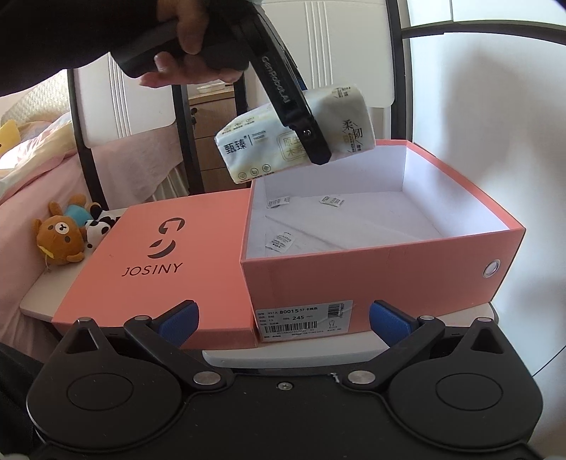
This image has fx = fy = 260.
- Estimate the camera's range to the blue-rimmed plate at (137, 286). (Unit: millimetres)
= No blue-rimmed plate in this image.
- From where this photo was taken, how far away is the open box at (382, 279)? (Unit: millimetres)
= 218
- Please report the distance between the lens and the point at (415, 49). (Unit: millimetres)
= 362
